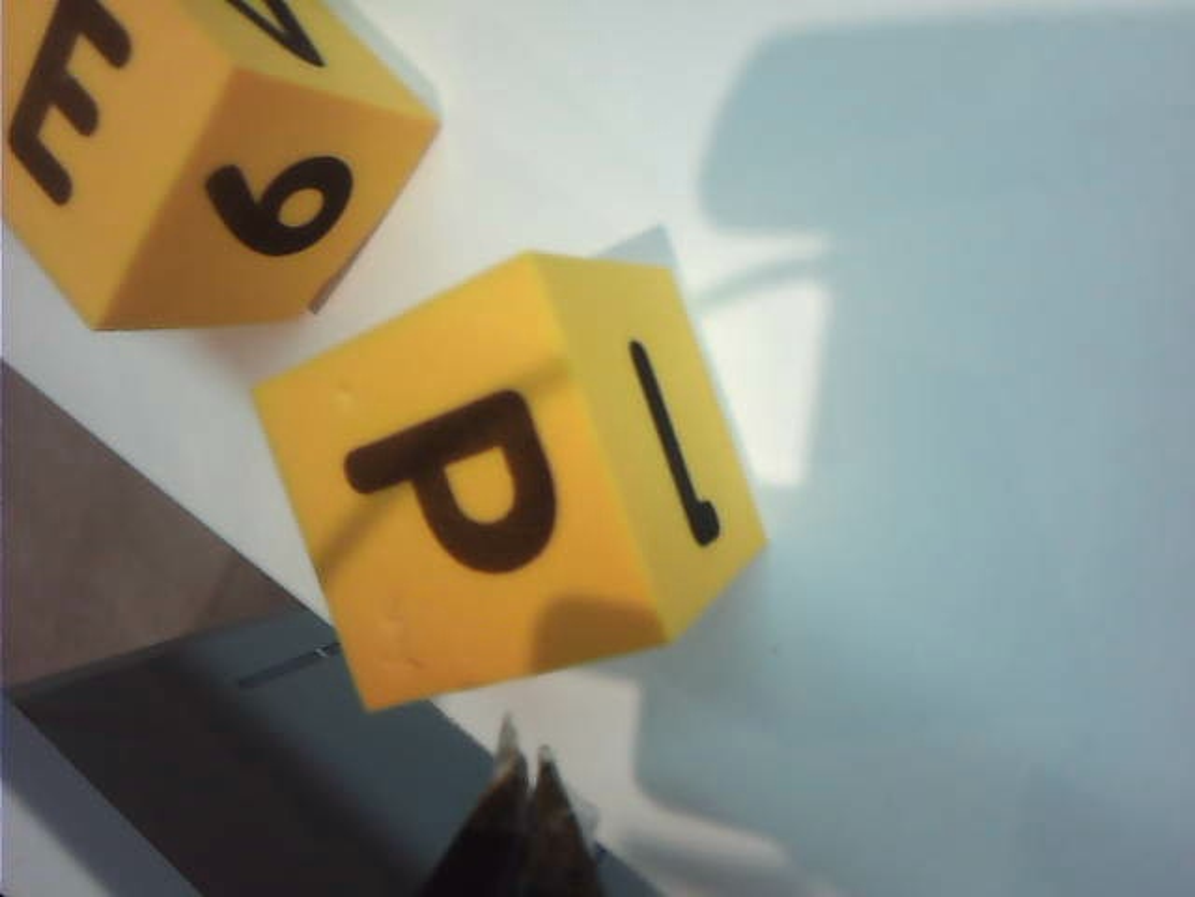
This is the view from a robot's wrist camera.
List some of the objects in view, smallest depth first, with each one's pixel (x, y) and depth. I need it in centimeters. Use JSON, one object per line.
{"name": "yellow letter cube", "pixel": [533, 466], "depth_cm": 10.6}
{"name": "yellow letter cube", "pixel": [167, 161], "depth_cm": 12.4}

